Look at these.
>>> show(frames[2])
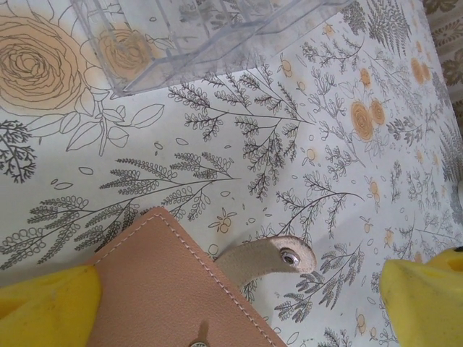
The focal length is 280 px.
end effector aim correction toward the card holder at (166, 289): left by 2.7 centimeters, down by 1.2 centimeters
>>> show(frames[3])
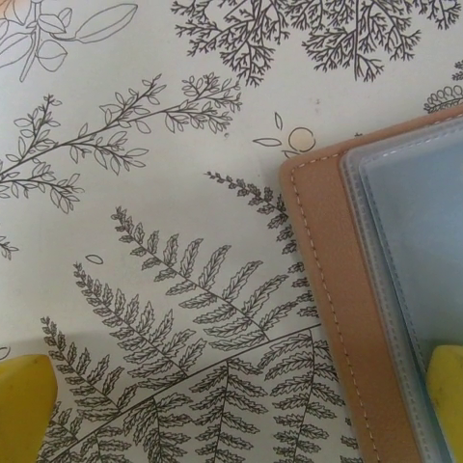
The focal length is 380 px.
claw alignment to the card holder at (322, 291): right by 2.2 centimeters, up by 1.4 centimeters
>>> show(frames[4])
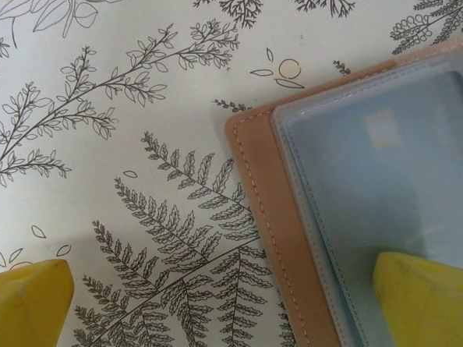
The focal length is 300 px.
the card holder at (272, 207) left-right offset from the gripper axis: right by 1.7 centimeters
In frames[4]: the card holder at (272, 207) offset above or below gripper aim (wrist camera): up by 1.2 centimeters
